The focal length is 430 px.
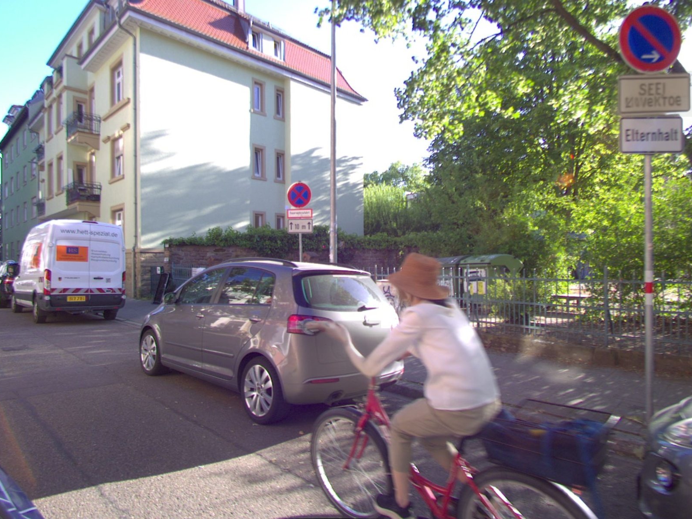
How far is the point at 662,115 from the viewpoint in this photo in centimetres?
389

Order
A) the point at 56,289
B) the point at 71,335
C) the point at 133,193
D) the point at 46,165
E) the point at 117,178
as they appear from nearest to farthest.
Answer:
the point at 71,335 < the point at 56,289 < the point at 133,193 < the point at 117,178 < the point at 46,165

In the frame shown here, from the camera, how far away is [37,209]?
99.6 ft

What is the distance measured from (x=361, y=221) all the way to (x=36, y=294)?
61.5ft

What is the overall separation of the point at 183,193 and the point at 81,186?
9.55 m

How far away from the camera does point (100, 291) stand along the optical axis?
1146 centimetres

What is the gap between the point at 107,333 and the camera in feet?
31.5

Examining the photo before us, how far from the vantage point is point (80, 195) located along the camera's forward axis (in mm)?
22362

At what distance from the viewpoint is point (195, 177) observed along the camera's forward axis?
1950 cm

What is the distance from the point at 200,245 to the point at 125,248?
4.21 meters

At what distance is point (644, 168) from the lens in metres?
15.2

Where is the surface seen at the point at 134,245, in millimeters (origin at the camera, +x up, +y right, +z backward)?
(560, -8901, -17902)

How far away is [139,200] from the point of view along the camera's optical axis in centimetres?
1771

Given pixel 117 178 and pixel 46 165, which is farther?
pixel 46 165

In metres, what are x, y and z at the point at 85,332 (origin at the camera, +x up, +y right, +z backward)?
(-1.60, -5.90, -9.61)

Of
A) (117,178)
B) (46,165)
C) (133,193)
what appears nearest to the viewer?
(133,193)

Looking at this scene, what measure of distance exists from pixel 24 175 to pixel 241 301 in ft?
135

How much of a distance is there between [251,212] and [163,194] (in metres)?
4.51

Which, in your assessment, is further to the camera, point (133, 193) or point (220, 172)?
point (220, 172)

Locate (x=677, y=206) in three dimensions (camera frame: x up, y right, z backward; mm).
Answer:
(838, 5366, -7152)

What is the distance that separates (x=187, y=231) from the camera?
63.0 feet

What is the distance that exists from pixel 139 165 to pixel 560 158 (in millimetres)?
16373
